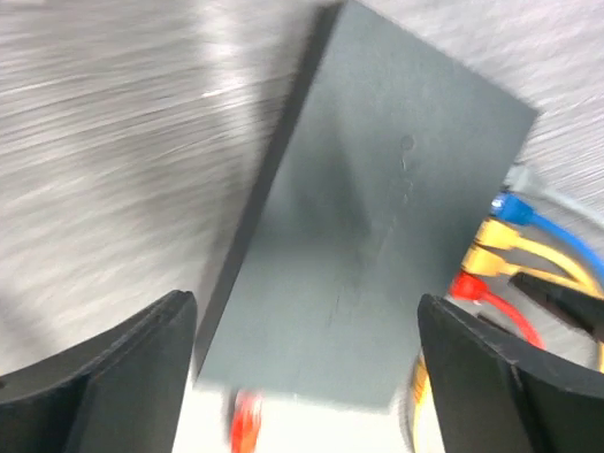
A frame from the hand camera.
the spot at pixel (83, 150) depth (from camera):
168mm
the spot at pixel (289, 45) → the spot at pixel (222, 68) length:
27mm
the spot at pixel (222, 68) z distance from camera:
173mm
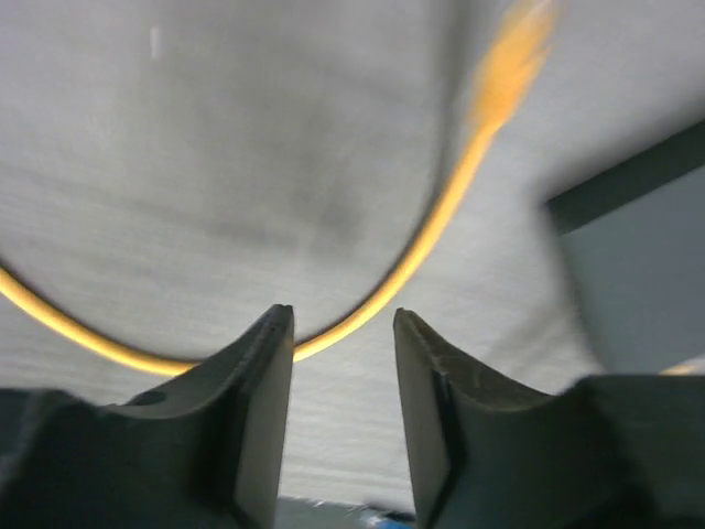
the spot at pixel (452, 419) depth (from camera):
76mm
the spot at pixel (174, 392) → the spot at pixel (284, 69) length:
105mm
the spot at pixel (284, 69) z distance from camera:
138mm
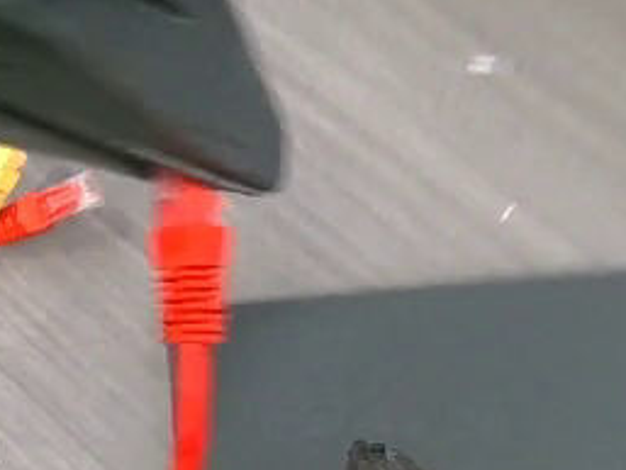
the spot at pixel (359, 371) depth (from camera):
296mm
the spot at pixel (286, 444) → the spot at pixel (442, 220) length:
109mm
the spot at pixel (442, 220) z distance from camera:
351mm
